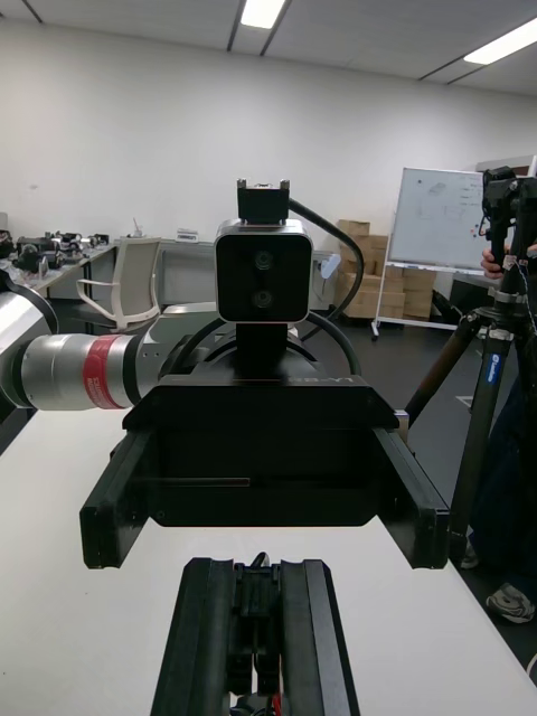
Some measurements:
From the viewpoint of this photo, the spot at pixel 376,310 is 501 centimetres away.
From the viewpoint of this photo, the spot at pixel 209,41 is 429 centimetres away.
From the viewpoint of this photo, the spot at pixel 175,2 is 353 centimetres away.
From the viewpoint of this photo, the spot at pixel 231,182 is 488 centimetres away.
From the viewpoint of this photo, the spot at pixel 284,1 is 338 centimetres away.
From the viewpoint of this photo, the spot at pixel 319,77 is 468 centimetres away.
